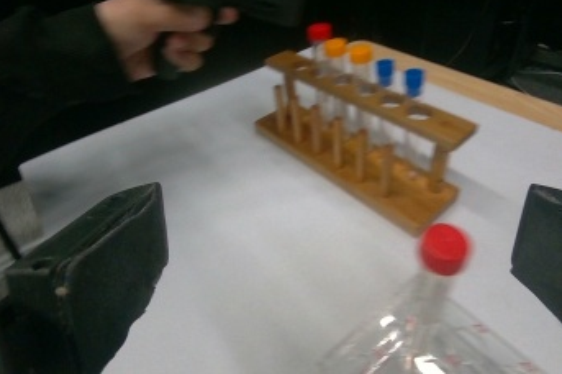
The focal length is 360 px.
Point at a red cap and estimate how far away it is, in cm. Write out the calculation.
Pixel: (444, 243)
Endpoints: (432, 271), (454, 227)
Span in pixels = √((454 - 432)² + (271 - 227)²) = 49 px
Actual span ≈ 2.2 cm
Distance = focal length × actual span / span in pixels = 360 × 2.2 / 49 = 16.2 cm
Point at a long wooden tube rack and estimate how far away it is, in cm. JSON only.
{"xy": [405, 191], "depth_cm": 33.4}
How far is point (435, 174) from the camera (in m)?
0.316
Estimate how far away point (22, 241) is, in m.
1.194
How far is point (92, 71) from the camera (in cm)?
29.0
